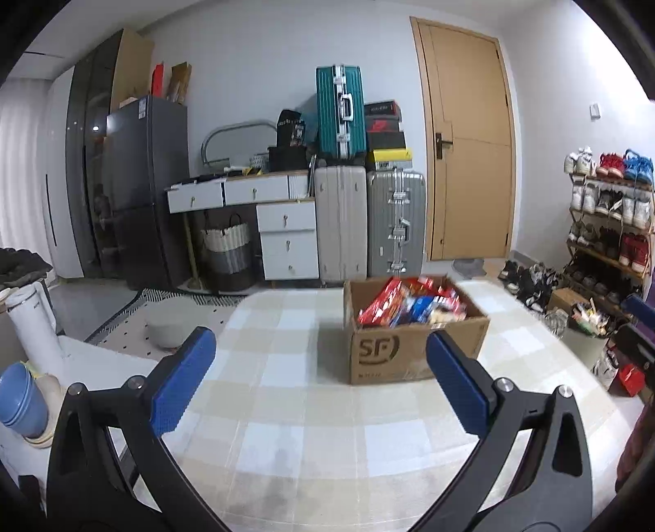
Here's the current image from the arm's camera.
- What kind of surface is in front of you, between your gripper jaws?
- It is a table with a pale checked covering.
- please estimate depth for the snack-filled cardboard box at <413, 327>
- 0.34 m
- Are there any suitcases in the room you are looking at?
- Yes, there are.
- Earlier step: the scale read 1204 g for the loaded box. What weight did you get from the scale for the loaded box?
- 1204 g
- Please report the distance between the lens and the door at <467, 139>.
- 1.80 m
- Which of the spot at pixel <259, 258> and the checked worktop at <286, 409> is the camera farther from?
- the spot at pixel <259, 258>
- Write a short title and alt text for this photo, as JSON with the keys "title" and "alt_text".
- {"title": "Snack box on a checked table", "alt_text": "A cardboard box of colourful snack packets sits on a checked table between two gripper jaws, with suitcases, a wooden door and a shoe rack behind."}
